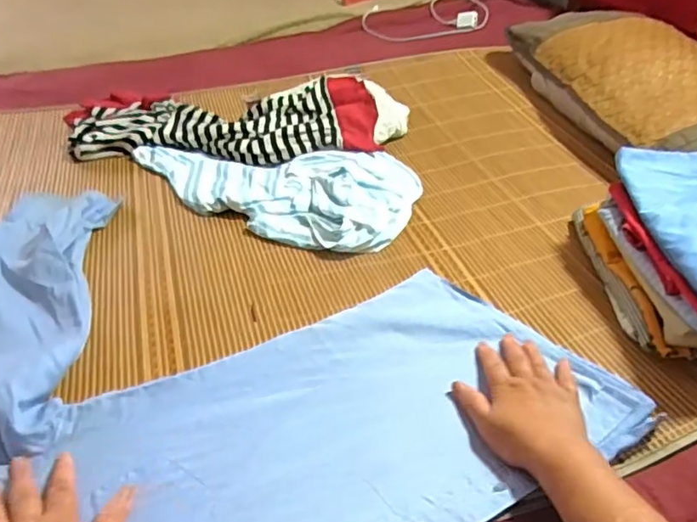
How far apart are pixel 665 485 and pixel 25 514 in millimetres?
525

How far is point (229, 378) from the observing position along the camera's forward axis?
22.82 inches

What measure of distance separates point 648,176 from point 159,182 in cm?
67.5

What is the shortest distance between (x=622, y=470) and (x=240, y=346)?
0.387 metres

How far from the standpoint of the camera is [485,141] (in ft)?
3.286

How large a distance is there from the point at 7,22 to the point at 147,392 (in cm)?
115.0

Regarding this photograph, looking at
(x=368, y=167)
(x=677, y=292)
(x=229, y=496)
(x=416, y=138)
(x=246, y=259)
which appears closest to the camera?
(x=229, y=496)

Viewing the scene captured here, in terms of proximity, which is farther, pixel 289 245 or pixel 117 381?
pixel 289 245

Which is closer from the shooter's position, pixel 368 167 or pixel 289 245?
pixel 289 245

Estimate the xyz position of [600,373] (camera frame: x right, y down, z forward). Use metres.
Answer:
(0.258, 0.115, 0.586)

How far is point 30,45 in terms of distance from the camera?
1.311 metres

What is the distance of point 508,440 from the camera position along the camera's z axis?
0.501 metres

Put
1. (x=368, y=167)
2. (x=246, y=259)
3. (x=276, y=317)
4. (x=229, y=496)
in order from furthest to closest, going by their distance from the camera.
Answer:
(x=368, y=167) → (x=246, y=259) → (x=276, y=317) → (x=229, y=496)

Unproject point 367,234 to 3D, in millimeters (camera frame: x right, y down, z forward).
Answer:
(26, -34, 760)

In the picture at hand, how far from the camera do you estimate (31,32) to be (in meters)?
1.331

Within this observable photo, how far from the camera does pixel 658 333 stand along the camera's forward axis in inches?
23.04

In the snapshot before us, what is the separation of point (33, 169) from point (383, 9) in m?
0.955

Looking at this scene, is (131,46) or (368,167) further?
(131,46)

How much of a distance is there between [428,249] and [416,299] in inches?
4.83

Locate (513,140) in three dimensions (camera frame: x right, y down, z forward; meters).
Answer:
(0.286, -0.208, 1.002)

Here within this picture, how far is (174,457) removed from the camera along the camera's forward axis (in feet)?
1.693

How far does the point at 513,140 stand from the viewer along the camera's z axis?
1002mm

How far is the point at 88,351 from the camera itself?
62.1 centimetres
